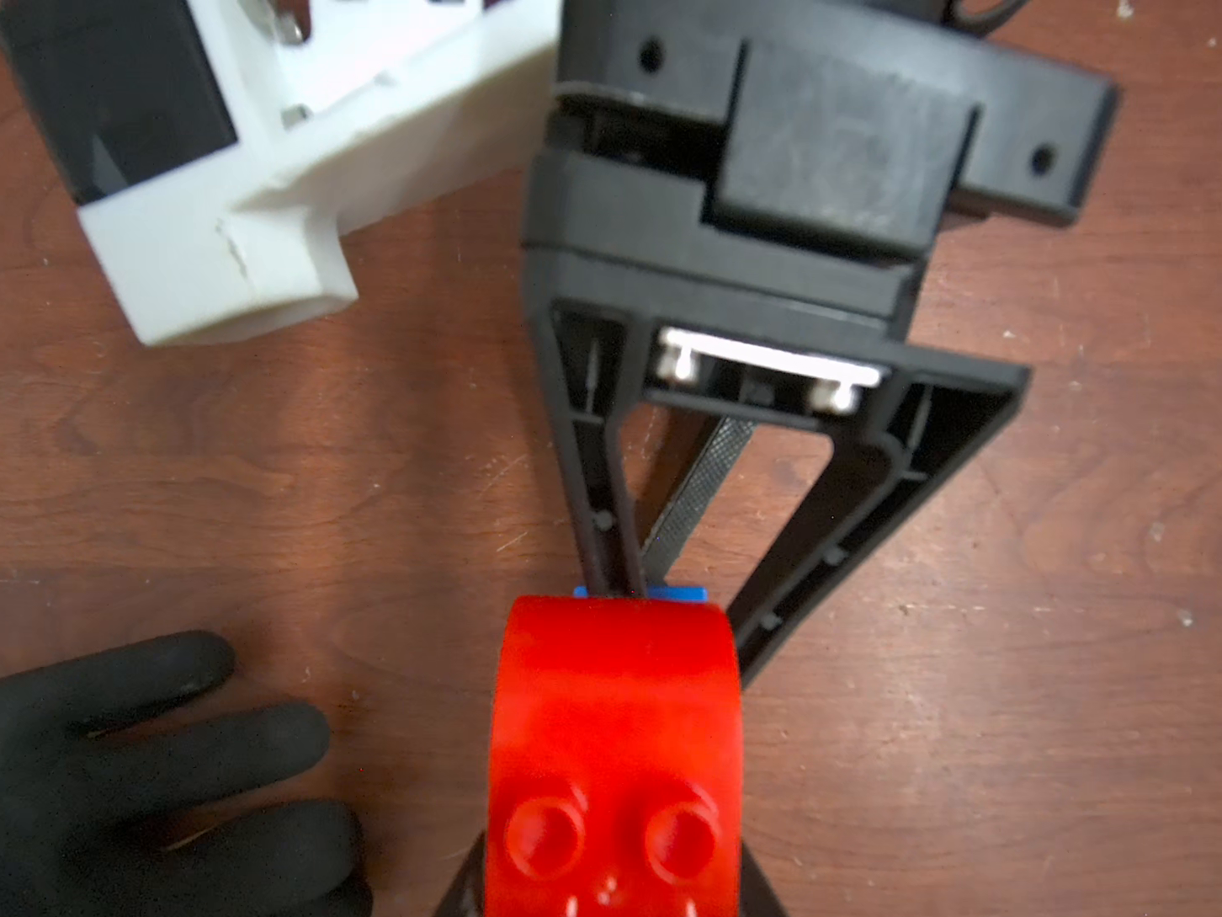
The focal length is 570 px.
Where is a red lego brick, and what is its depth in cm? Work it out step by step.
Location: (616, 738)
Endpoints: (489, 803), (739, 808)
Size in the image = √((739 − 489)² + (808 − 803)²) = 250 px
Real size ≈ 3.3 cm
Depth = focal length × real size ÷ size in the image = 570 × 3.3 ÷ 250 = 7.5 cm
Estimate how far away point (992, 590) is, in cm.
17.1
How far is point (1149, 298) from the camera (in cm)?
17.1
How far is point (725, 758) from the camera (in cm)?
7.6
